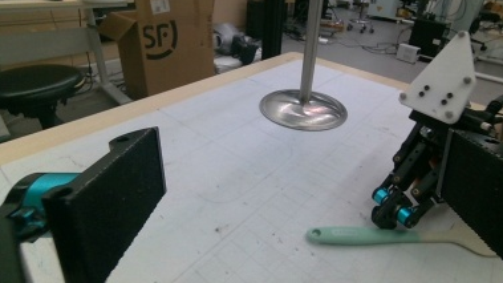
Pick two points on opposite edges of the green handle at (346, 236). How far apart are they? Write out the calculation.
Actual span: about 10.9 cm
Edges: (307, 236), (418, 236)
Apparent span = 418 - 307 = 111 px
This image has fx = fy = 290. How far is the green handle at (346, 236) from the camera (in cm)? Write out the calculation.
Distance from the camera = focal length * actual span / apparent span = 290 * 10.9 / 111 = 28.5 cm
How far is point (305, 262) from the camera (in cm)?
24.5
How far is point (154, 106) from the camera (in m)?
0.47
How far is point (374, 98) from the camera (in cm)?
56.7
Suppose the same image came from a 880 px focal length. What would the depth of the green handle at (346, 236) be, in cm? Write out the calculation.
Distance from the camera = focal length * actual span / apparent span = 880 * 10.9 / 111 = 86.4 cm
